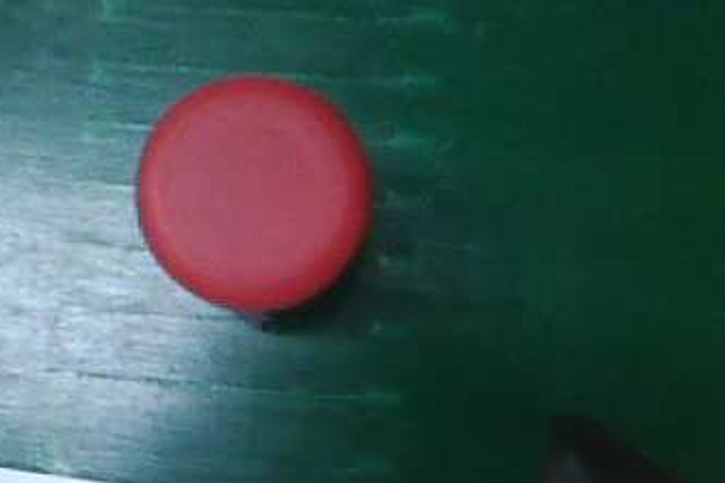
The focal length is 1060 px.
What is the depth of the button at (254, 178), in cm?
17.2
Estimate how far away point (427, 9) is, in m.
0.244
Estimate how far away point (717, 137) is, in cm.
23.8
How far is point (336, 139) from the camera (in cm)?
17.3
